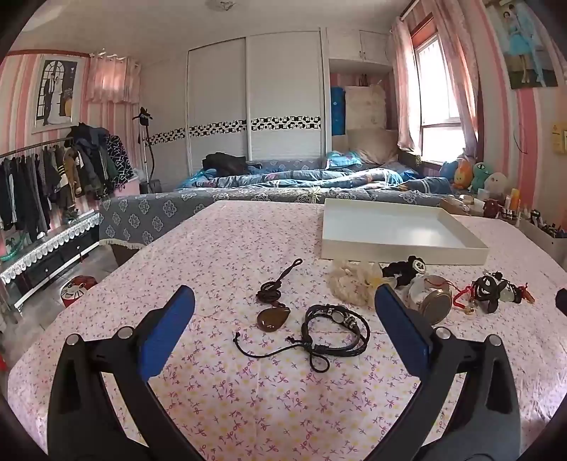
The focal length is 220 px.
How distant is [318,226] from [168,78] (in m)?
3.577

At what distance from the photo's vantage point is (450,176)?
1.246 metres

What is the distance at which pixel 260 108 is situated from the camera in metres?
2.585

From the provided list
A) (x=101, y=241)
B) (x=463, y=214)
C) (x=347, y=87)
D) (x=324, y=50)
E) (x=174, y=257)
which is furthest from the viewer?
(x=347, y=87)

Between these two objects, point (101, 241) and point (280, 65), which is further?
point (280, 65)

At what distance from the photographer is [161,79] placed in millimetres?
2495

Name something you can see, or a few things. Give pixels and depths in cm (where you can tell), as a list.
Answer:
- brown teardrop pendant (273, 317): 21.4 cm
- pink flowered tablecloth (227, 397): 13.3 cm
- clothes rack (53, 177)
- black braided bracelet (337, 332)
- round metal compact (434, 305): 18.5 cm
- cream fabric flower (349, 284): 24.9 cm

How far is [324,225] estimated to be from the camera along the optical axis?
45.7 centimetres

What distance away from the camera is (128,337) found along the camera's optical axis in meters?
0.057

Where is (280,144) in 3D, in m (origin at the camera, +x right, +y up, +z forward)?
(-0.037, 1.067, 2.732)

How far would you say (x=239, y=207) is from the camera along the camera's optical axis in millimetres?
599

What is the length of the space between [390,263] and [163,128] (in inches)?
140.90

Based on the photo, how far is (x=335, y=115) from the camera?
8.704 feet

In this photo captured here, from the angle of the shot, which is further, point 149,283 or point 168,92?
point 168,92

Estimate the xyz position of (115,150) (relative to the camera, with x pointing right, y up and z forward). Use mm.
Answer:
(-2095, 943, 2031)

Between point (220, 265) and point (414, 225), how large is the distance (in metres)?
0.440

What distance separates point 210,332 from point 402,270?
0.865 ft

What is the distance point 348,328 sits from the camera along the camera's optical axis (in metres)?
0.205
